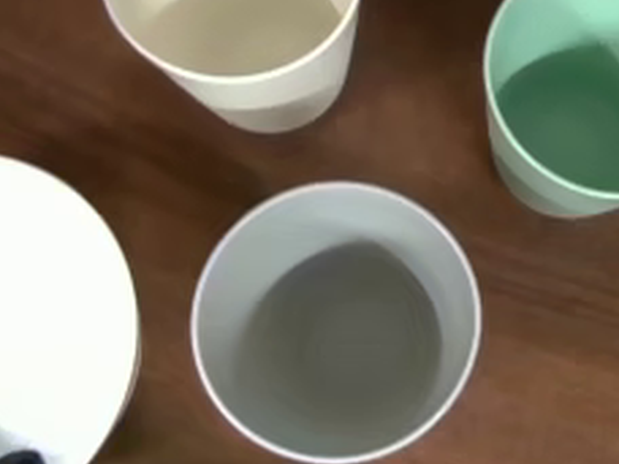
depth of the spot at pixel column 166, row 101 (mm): 359
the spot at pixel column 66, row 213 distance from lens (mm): 305
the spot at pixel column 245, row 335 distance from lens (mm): 299
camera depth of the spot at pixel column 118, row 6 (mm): 276
